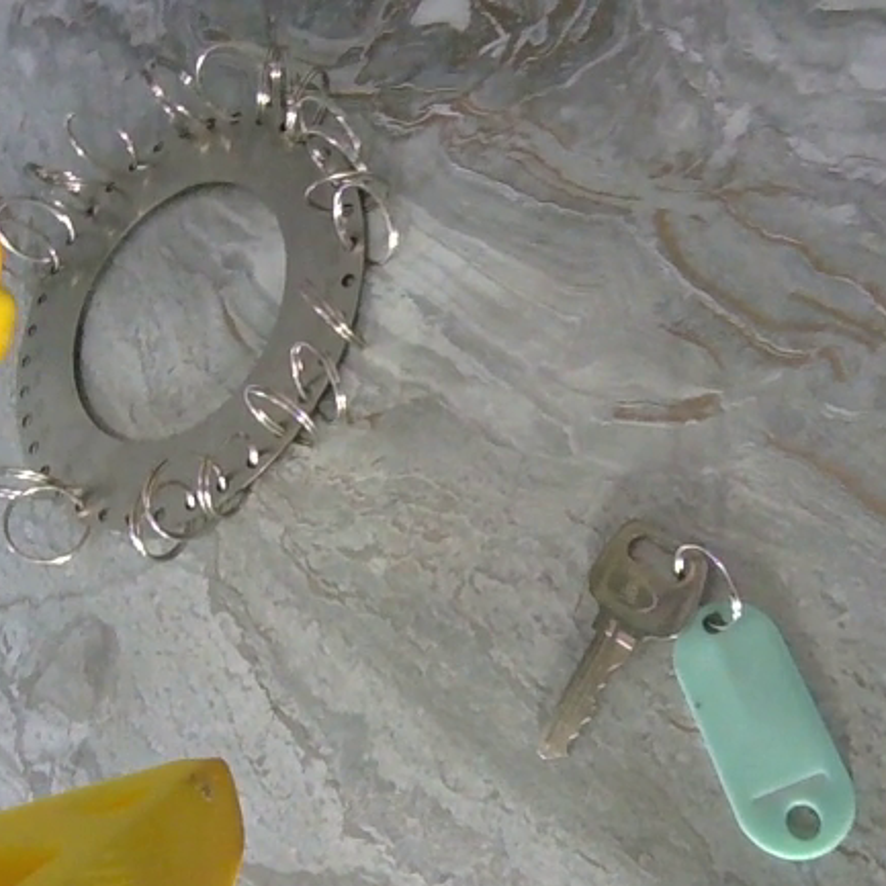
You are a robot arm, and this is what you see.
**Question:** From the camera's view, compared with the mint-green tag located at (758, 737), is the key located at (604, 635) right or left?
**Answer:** left

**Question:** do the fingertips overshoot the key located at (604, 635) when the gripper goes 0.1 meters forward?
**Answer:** yes

